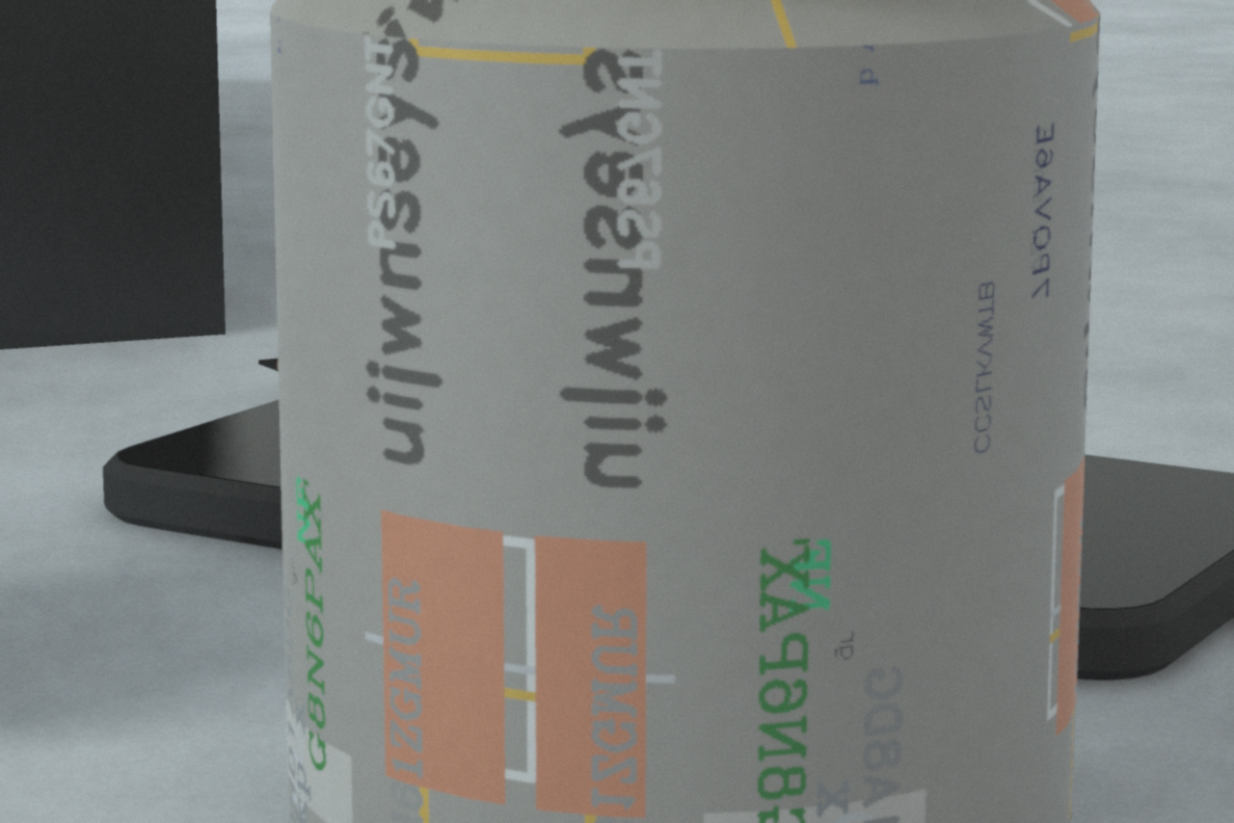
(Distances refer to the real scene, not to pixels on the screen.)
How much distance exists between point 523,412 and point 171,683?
0.353 feet

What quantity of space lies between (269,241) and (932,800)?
39.1cm

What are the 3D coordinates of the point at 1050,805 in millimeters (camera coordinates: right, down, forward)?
(38, 35, 270)

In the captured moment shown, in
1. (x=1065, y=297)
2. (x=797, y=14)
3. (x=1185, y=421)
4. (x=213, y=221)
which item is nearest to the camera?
(x=797, y=14)

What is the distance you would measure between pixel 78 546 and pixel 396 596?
15.0 cm

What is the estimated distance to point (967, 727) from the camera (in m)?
0.256

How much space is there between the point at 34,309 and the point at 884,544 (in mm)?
299

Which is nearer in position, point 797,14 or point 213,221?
point 797,14

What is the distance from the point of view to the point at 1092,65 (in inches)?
10.27

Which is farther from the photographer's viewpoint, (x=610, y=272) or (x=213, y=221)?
(x=213, y=221)

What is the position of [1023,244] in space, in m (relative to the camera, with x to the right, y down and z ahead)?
(0.033, -0.014, 0.251)

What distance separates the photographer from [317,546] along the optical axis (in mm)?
263

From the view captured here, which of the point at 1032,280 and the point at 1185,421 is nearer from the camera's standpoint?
the point at 1032,280

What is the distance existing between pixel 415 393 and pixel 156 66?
0.925 ft

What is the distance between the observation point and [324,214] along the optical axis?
254 millimetres

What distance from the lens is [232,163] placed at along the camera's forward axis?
2.424 ft

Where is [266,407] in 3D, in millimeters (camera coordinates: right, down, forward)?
(-50, -1, 438)

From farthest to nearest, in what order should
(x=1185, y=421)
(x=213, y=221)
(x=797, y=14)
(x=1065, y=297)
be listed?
(x=213, y=221)
(x=1185, y=421)
(x=1065, y=297)
(x=797, y=14)

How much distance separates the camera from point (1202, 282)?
0.582 m

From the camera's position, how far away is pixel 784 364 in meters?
0.241

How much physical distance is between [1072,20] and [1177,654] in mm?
110

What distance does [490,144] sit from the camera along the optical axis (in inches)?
9.47

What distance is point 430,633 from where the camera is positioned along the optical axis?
0.253 metres
